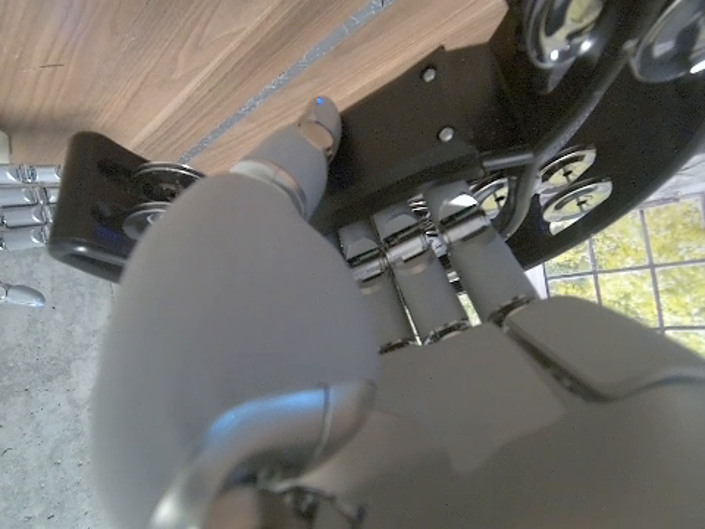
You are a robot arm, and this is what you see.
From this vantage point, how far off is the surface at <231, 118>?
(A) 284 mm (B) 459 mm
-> B
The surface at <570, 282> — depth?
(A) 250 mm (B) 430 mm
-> B
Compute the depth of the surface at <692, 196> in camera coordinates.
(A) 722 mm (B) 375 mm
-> B
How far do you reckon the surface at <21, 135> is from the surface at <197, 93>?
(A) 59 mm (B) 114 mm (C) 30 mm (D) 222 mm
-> D
